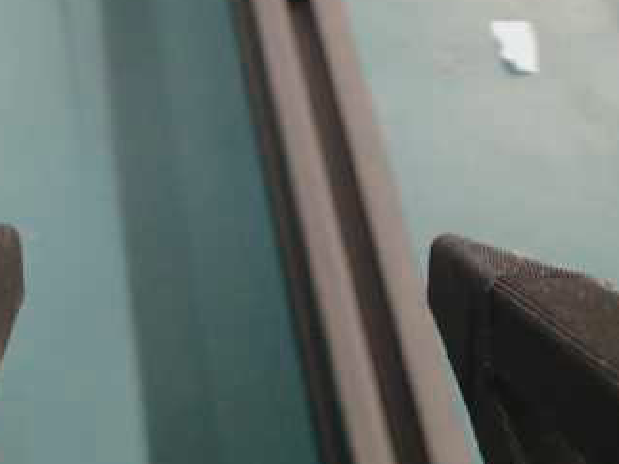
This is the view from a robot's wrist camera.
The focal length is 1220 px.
Question: Which would the camera see as farther away: the surface at (428, 54) or the surface at (192, 371)?
Answer: My answer is the surface at (428, 54).

Question: Depth-wise, how much farther is the surface at (165, 194) than the surface at (497, 326)? A rough figure will do.
Answer: Roughly 12 centimeters.

Question: Assess if the surface at (572, 428) is at a larger distance from the camera than the surface at (610, 152).
Answer: no

Question: Find the distance between the surface at (244, 188) and the camera. A rough figure will do.
Answer: It's roughly 27 centimeters from the lens.

Question: how far apart the surface at (192, 371) and the surface at (572, 428)
A rough figure will do.
Answer: roughly 13 centimeters

Question: Please give distance of the surface at (165, 194) from the surface at (497, 326). A rough figure will do.
Answer: About 13 centimeters, straight-line.

